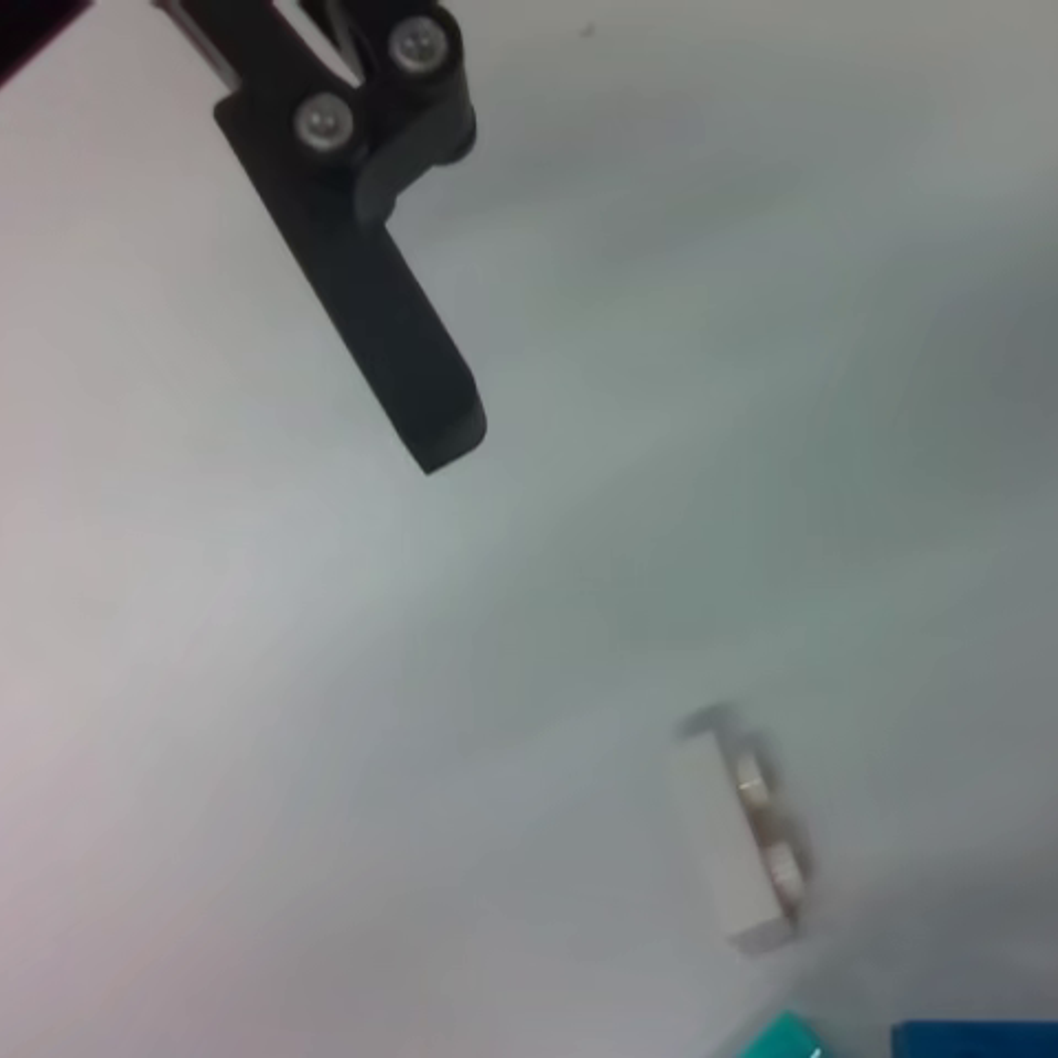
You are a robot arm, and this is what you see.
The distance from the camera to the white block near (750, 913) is 203 mm.
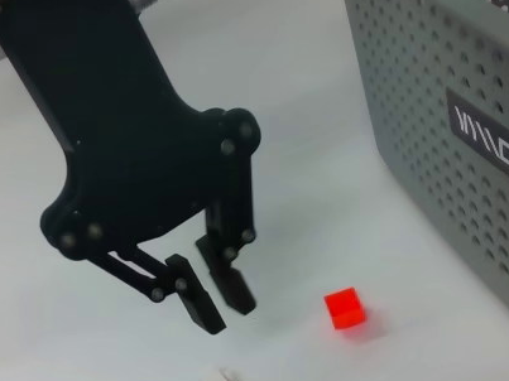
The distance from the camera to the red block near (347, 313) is 368 mm.
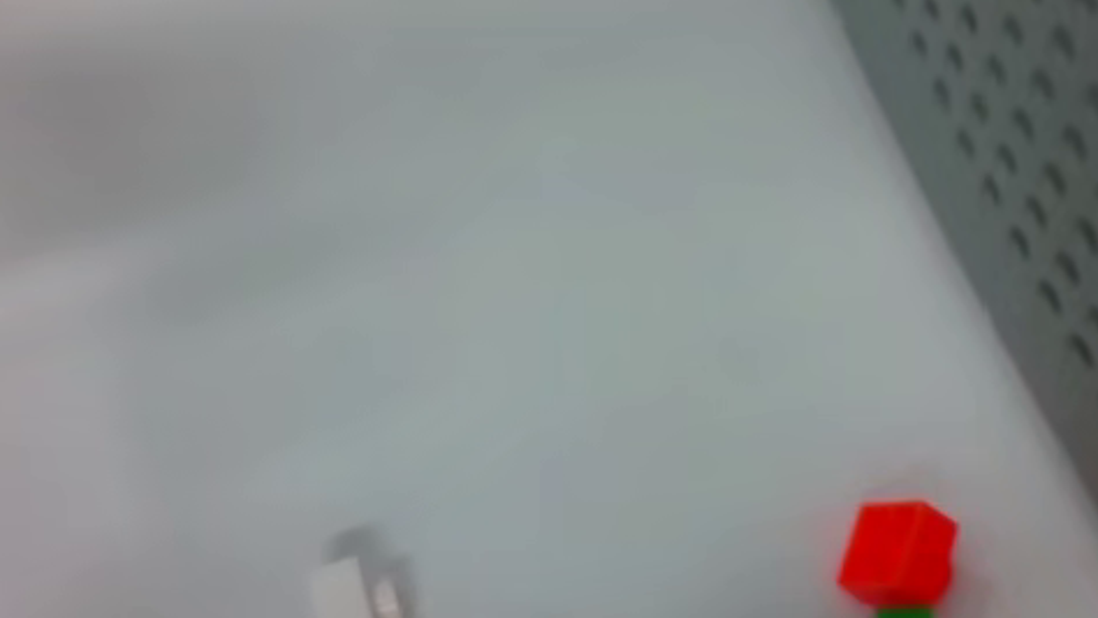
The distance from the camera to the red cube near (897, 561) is 237 mm.
